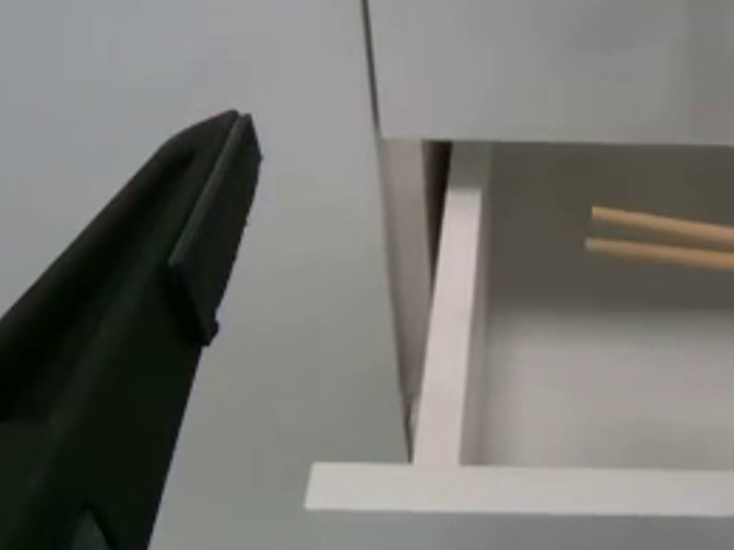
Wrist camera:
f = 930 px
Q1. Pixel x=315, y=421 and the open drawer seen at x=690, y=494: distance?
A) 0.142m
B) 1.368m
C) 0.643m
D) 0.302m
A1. D

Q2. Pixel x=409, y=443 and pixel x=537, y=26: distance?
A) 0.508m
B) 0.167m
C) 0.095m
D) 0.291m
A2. D

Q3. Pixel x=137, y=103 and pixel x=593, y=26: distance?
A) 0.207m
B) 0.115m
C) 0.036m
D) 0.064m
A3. A

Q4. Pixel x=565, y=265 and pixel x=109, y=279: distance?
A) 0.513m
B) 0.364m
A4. A

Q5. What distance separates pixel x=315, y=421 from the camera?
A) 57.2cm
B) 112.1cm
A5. A

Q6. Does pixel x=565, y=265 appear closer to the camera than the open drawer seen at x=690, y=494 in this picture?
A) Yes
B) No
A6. B

